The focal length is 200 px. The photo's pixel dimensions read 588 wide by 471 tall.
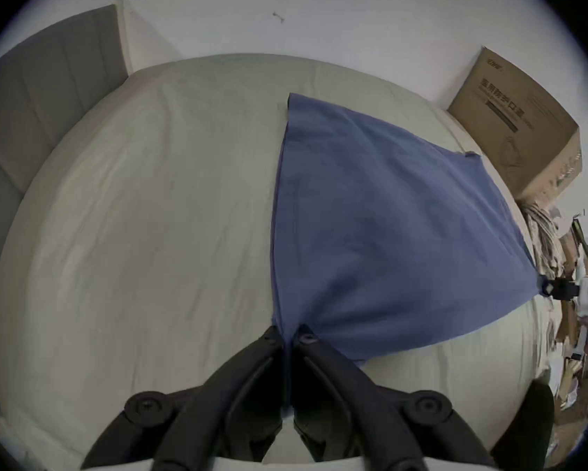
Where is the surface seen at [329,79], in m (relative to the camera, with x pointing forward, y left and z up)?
(0.440, -0.104, 0.438)

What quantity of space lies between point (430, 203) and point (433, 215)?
0.79 inches

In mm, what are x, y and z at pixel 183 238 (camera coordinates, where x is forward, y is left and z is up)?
(157, 97, -1)

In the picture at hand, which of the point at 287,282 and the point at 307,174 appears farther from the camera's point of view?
the point at 307,174

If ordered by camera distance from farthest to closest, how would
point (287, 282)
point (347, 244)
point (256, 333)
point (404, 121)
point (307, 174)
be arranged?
point (404, 121) → point (307, 174) → point (347, 244) → point (287, 282) → point (256, 333)

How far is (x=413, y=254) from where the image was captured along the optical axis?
0.640ft

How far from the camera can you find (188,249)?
153mm

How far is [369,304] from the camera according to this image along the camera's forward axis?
6.32 inches

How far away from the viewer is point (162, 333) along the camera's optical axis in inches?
4.60

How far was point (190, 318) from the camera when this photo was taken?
0.418ft

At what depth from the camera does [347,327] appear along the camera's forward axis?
14.9 centimetres

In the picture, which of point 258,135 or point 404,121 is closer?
point 258,135

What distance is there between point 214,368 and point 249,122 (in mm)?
297

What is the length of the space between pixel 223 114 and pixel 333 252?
26.3 centimetres

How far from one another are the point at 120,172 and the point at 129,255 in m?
0.128

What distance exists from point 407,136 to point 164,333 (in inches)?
18.30

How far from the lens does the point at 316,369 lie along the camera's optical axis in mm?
67

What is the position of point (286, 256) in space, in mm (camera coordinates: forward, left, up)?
(168, 6, -18)

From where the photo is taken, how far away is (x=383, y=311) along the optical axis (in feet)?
0.526

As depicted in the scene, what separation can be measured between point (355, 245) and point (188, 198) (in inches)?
6.68

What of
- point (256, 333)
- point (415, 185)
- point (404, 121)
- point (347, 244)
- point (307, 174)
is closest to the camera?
point (256, 333)

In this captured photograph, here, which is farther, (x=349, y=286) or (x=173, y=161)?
(x=173, y=161)

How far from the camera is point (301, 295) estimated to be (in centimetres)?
15.1
